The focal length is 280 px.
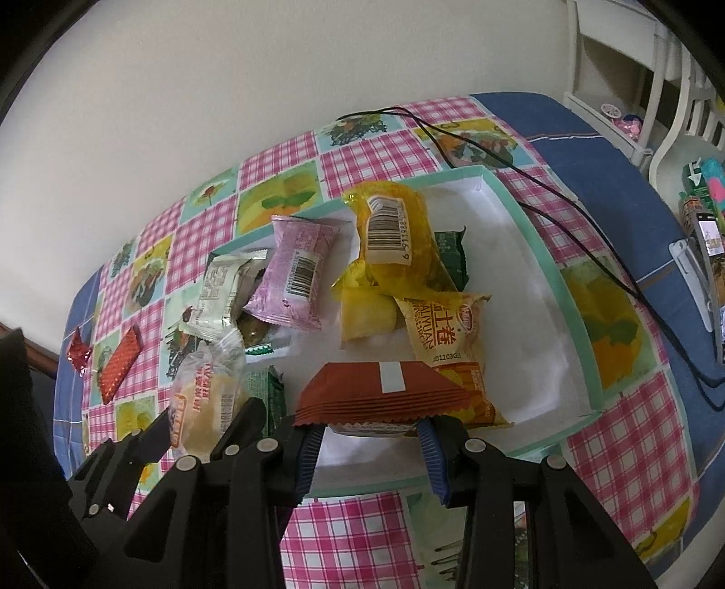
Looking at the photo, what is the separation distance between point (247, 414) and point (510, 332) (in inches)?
6.98

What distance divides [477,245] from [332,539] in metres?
0.26

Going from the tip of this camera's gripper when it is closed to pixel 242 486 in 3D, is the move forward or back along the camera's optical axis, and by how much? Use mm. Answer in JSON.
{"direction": "back", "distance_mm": 73}

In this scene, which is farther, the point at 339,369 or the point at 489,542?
the point at 339,369

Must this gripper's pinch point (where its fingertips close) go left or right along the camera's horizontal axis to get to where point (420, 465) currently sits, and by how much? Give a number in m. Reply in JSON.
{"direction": "right", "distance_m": 0.034}

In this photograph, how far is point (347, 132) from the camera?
0.32m

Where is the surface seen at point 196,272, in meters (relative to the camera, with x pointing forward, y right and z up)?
(0.291, -0.208, 0.057)

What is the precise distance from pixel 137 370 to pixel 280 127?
1.340 ft

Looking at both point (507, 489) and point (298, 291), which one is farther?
point (298, 291)

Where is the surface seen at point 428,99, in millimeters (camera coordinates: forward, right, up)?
(336, 97, 351)

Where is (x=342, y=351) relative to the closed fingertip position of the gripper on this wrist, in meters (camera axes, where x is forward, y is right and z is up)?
(0.078, -0.020, 0.012)

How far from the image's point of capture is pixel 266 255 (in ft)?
0.75

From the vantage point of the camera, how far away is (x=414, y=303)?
0.562ft

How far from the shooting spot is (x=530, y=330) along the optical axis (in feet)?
0.58

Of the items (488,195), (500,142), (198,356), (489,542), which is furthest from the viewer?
(500,142)

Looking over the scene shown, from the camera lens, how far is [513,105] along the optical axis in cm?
29.7

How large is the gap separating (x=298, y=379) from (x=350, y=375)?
0.386 feet

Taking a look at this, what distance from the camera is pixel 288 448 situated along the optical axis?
0.08 meters

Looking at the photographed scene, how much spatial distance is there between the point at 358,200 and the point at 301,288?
77mm

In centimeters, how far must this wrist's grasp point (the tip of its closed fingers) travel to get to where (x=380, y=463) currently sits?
7.3

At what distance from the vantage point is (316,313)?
0.21 m

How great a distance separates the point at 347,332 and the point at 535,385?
13.4 cm

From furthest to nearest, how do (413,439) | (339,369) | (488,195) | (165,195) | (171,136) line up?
1. (165,195)
2. (171,136)
3. (488,195)
4. (413,439)
5. (339,369)

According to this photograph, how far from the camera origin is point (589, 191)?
0.21m

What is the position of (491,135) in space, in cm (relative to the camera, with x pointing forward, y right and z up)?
(26.7, 15.5, 22.9)

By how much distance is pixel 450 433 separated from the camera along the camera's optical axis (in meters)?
0.08

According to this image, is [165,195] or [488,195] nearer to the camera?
[488,195]
